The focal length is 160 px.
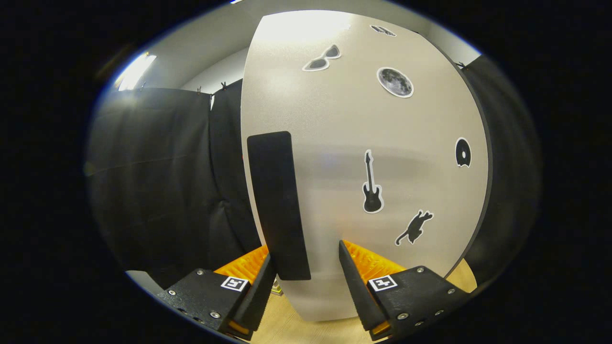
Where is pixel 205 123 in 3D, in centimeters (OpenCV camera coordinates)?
(-73.1, -44.5, 85.5)

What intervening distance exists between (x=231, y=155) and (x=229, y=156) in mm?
20

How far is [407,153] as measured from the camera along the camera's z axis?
13.2 centimetres

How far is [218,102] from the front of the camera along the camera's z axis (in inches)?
33.86

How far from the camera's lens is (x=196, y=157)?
0.80 metres

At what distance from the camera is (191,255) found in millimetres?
660

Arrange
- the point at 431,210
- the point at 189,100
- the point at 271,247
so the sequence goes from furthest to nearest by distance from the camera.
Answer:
the point at 189,100 → the point at 431,210 → the point at 271,247

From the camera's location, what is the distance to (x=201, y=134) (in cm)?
83.2

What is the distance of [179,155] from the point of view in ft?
2.33

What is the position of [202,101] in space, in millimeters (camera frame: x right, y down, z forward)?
(-800, -654, 819)

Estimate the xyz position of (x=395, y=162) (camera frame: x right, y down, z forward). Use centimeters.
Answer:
(8.1, -1.8, 13.3)

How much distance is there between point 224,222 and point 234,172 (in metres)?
0.38

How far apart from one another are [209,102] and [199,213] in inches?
36.29

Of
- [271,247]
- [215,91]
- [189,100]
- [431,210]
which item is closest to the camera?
[271,247]

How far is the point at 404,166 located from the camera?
133 millimetres

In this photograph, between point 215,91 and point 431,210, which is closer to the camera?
point 431,210

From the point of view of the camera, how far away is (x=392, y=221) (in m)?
0.14

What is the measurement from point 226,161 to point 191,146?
28.1 cm

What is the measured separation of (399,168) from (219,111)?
3.749 ft

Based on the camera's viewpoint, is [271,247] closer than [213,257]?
Yes

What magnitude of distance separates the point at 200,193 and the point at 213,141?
1.311 ft

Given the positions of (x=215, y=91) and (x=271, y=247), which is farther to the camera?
(x=215, y=91)

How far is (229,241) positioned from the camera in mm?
857
